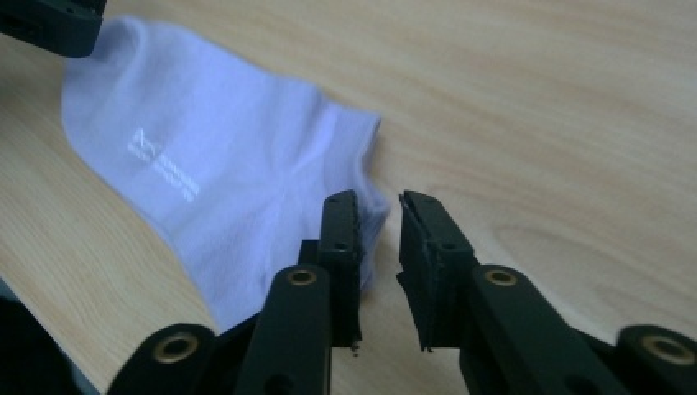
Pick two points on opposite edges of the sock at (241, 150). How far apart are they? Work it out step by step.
Real size ≈ 9.0 cm
Edge pixels: (150, 225), (317, 89)
Size in pixels = √((317 - 150)² + (225 - 89)²) = 215 px
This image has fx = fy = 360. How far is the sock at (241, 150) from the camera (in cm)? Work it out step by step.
Depth = focal length · real size / size in pixels = 360 · 9.0 / 215 = 15.1 cm
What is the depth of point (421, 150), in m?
0.148
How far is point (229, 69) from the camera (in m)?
0.167
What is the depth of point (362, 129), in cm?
12.7
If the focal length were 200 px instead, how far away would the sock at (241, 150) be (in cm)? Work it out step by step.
Depth = focal length · real size / size in pixels = 200 · 9.0 / 215 = 8.4 cm
